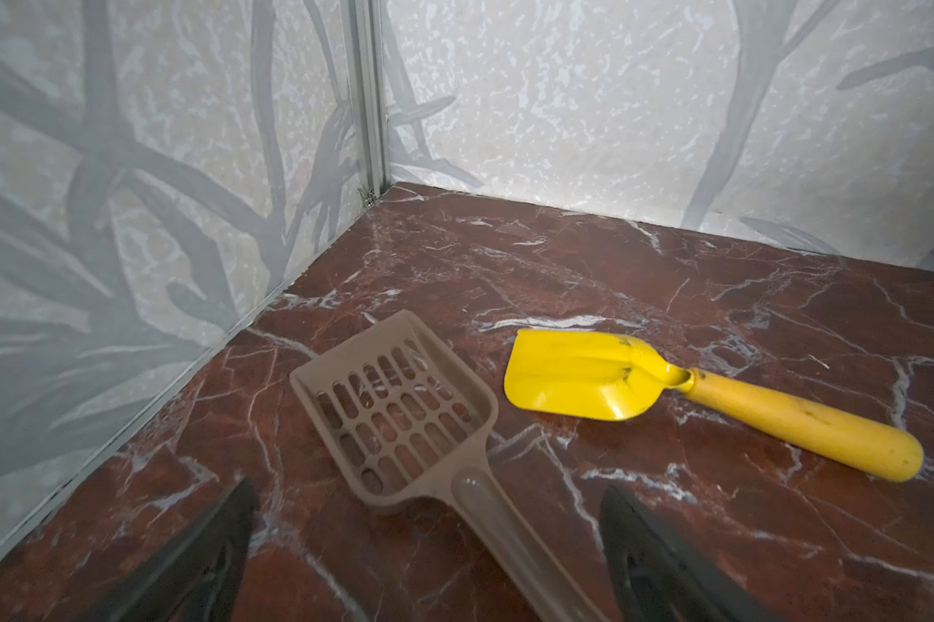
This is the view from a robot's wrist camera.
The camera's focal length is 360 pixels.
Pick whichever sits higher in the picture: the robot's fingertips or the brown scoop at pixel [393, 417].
the brown scoop at pixel [393, 417]
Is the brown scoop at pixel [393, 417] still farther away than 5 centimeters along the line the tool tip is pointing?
yes
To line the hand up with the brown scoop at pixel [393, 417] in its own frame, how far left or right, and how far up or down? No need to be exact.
2 centimeters to the left and 7 centimeters down
